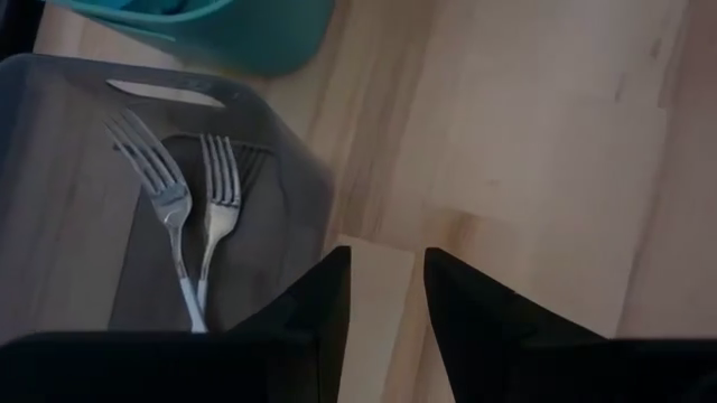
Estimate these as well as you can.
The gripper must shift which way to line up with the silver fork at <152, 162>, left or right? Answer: Relative to my fingers, the silver fork at <152, 162> is on my left.
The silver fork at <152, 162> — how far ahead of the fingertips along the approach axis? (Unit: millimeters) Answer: Along where the gripper points, the separation between its tips and the silver fork at <152, 162> is 110 mm.
